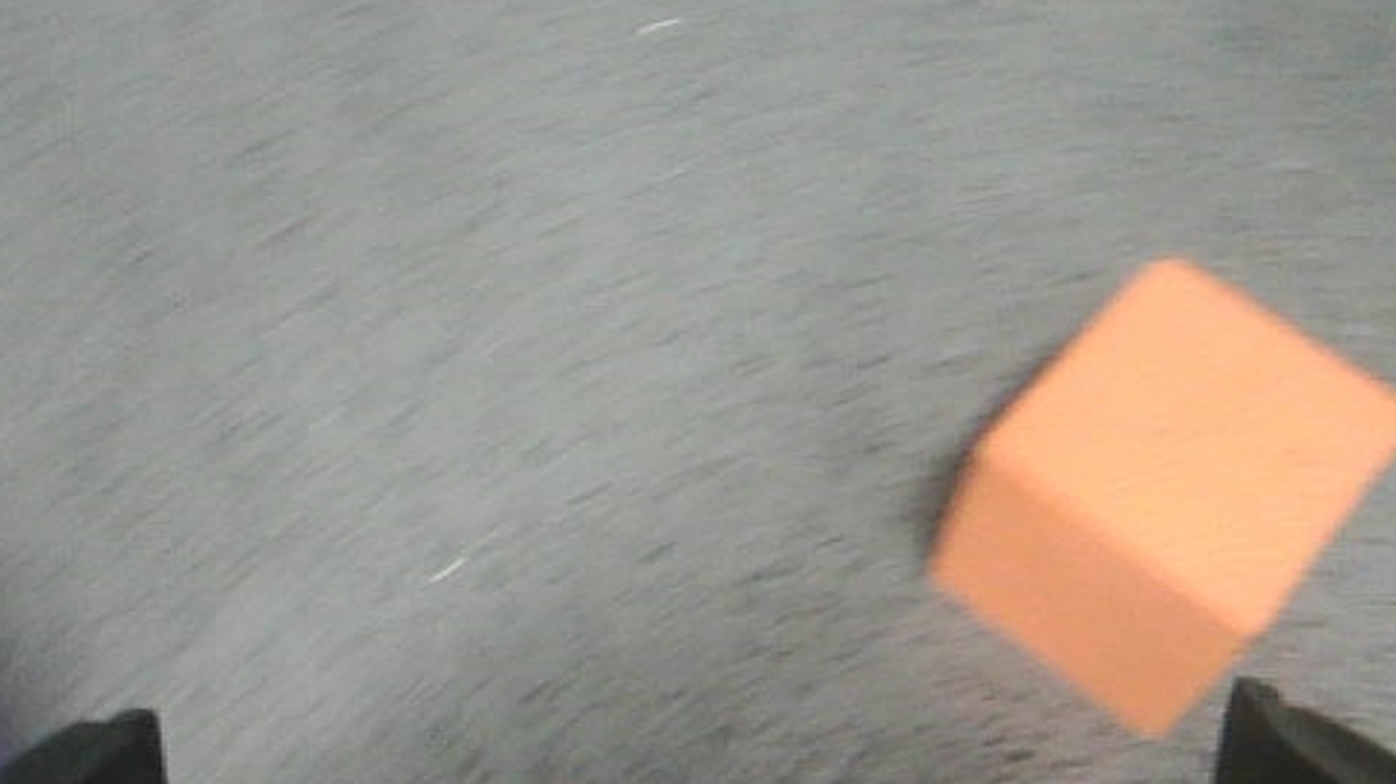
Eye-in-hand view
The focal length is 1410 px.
Query: What's the real length of the orange cube at (1155, 497), longest dimension?
Options: 17.0 centimeters | 8.4 centimeters
Result: 8.4 centimeters
Query: Teleop here, how wide is the orange cube at (1155, 497) so I can set the jaws?
Options: 5.9 centimeters | 3.5 centimeters | 9.9 centimeters
Result: 5.9 centimeters
Query: How far away from the viewer does the orange cube at (1155, 497) sit?
Options: 12.1 centimeters | 26.3 centimeters
Result: 26.3 centimeters
